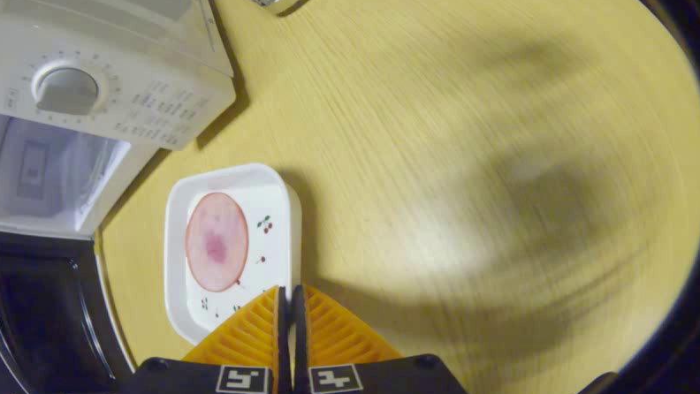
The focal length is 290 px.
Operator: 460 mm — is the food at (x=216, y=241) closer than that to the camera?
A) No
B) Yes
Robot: B)
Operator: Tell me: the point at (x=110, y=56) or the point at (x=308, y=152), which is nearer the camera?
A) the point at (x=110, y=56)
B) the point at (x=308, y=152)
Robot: A)
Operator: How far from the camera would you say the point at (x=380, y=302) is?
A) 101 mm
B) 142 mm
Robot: B)
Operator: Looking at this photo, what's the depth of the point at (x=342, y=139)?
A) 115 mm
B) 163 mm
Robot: B)
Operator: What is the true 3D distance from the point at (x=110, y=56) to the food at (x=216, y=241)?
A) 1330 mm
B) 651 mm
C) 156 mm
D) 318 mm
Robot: C)
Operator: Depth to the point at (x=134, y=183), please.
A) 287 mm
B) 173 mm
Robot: A)
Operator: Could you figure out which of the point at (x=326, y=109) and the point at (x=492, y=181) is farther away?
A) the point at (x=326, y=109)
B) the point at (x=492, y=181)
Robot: A)
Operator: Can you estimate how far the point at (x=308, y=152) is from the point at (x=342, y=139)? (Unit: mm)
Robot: 25 mm
